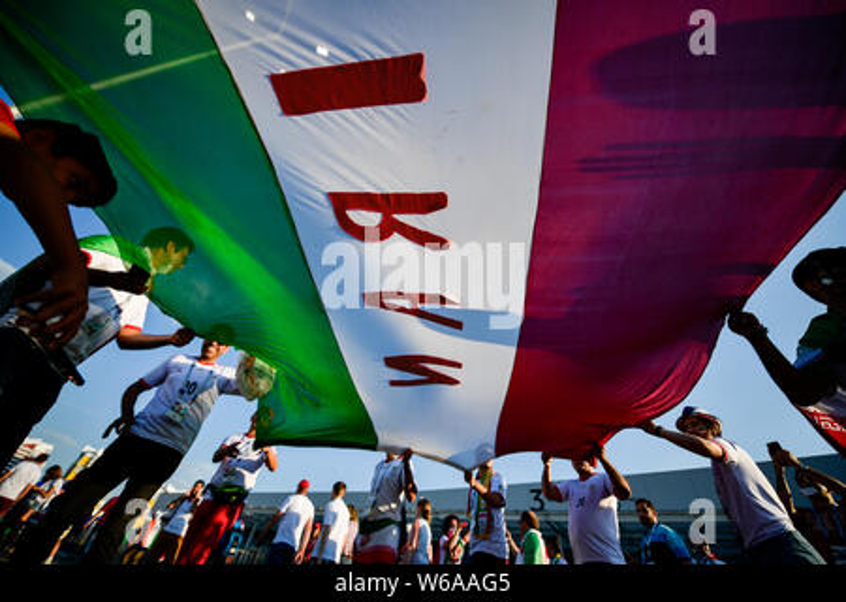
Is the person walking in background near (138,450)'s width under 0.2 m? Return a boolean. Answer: false
